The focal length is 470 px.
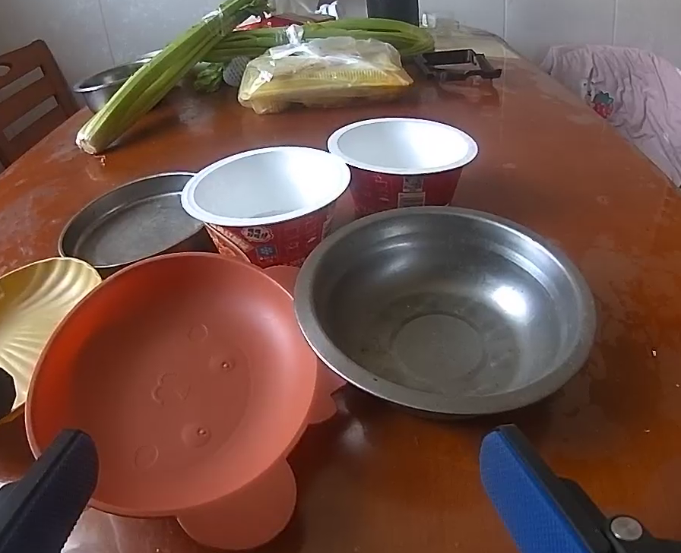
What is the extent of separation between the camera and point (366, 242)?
0.264 m

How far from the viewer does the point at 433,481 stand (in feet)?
0.609

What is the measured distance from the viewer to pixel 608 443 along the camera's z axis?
0.189 metres

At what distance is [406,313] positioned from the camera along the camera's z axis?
0.263 metres

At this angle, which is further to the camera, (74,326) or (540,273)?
(540,273)

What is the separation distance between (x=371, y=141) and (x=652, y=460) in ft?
1.000

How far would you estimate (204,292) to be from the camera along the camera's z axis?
25.8cm

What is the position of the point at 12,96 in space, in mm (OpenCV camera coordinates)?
(-908, -528, 1011)

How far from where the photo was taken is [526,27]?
3.874 feet

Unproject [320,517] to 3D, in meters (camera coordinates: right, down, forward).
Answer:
(-0.007, 0.099, 0.175)

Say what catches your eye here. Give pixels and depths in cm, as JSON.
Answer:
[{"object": "big steel bowl", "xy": [442, 309], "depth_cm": 26.5}]

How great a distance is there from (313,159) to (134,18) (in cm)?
121.0

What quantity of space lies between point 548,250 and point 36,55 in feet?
4.969

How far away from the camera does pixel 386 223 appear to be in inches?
10.58

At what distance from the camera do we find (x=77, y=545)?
0.158 meters

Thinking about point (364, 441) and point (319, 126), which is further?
point (319, 126)

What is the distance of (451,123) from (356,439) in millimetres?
410
